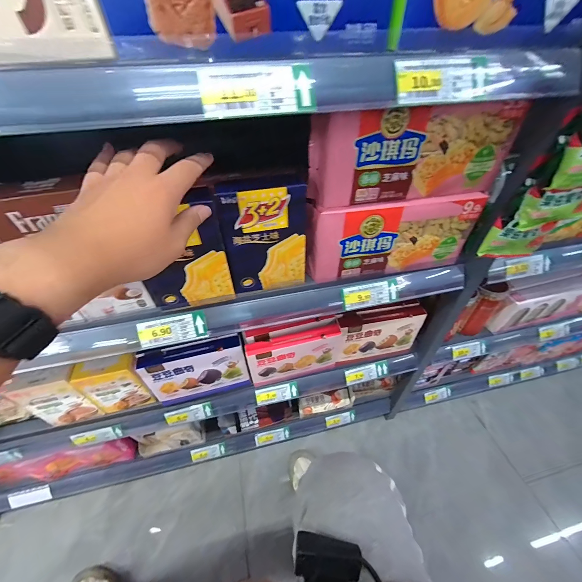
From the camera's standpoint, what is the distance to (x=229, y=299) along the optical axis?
0.397 meters

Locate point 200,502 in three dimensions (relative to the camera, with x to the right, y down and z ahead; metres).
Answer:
(-0.256, 0.603, 0.754)

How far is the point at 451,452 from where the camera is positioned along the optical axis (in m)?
0.870

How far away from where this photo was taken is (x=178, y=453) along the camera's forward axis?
741 millimetres

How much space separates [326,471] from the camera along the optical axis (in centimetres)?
35.3

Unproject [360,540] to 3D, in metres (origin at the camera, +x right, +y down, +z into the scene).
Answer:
(0.080, 0.288, 0.306)

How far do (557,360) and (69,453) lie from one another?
1.478m

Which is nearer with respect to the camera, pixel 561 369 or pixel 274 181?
pixel 274 181

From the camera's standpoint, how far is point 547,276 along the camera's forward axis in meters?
0.598

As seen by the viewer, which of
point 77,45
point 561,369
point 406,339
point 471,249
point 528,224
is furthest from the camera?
point 561,369

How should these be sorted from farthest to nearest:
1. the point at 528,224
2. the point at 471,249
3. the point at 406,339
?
the point at 406,339 → the point at 471,249 → the point at 528,224

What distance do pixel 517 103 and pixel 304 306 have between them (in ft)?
1.212

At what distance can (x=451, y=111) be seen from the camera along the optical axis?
29.9cm

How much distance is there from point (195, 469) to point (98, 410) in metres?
0.426

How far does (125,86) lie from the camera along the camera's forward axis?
0.213m

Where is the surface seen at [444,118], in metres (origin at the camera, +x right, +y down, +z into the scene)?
(0.176, -0.198, 0.304)

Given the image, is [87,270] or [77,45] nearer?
[87,270]

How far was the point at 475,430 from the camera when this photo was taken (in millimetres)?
870

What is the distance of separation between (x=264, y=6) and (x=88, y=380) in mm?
576

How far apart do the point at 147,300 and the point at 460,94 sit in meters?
0.432

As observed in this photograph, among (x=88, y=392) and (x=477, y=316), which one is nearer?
(x=88, y=392)

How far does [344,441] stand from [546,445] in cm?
76.0

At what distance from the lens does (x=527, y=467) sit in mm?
828
